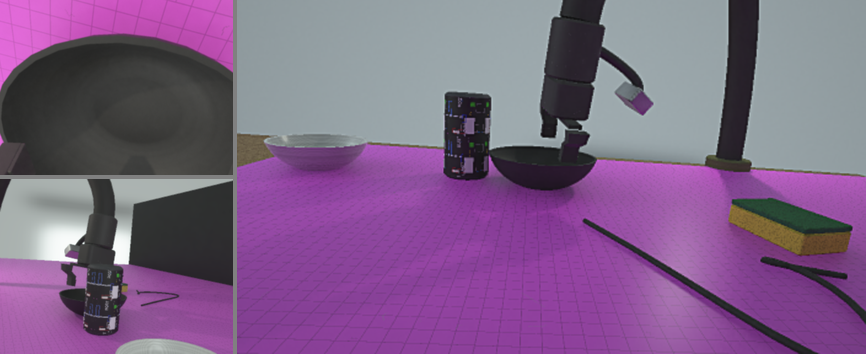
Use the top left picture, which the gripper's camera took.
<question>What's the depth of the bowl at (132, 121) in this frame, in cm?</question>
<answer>That's 16.8 cm.</answer>
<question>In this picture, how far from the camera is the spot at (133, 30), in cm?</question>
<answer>Roughly 13.0 cm from the viewpoint.</answer>
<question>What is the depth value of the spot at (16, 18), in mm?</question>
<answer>The spot at (16, 18) sits about 142 mm away.</answer>
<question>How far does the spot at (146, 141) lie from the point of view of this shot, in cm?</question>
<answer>Around 17.9 cm.</answer>
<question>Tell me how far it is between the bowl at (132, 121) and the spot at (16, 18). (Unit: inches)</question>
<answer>Around 4.0 in, point to point.</answer>
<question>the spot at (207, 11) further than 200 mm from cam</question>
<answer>No</answer>
